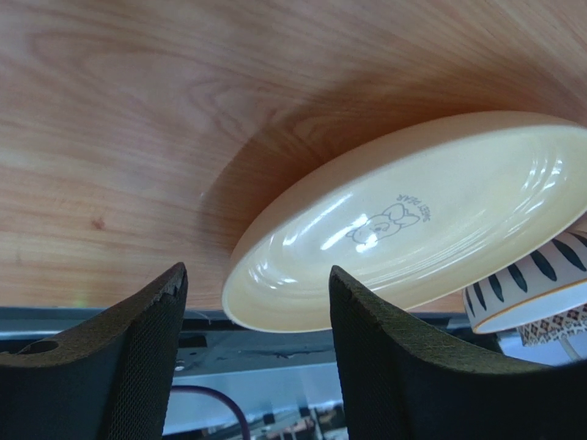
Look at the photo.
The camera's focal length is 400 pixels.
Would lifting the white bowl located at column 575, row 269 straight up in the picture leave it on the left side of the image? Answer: no
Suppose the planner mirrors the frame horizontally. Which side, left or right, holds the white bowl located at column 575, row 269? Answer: left
